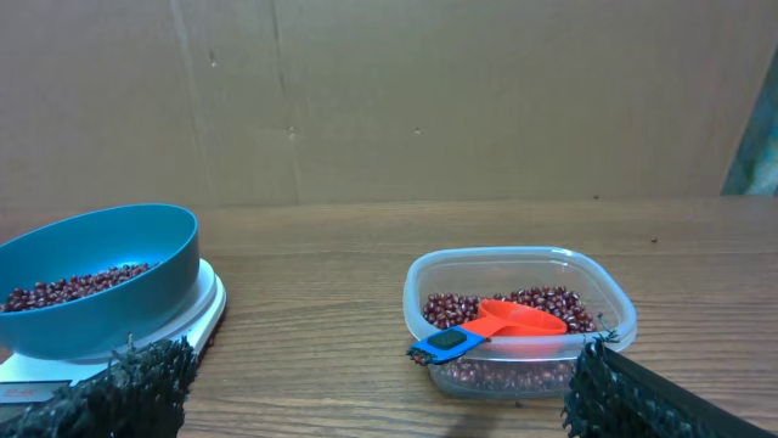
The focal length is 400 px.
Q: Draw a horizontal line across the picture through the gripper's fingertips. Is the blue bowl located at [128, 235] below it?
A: no
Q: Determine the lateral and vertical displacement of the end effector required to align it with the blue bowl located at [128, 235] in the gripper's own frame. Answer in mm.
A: 263mm to the left, 110mm down
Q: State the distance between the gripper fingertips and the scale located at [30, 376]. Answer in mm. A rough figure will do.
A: approximately 361mm
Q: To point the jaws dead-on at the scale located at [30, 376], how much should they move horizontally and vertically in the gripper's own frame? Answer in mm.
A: 279mm to the left, 169mm down
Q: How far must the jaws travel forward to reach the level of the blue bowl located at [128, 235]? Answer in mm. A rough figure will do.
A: approximately 280mm
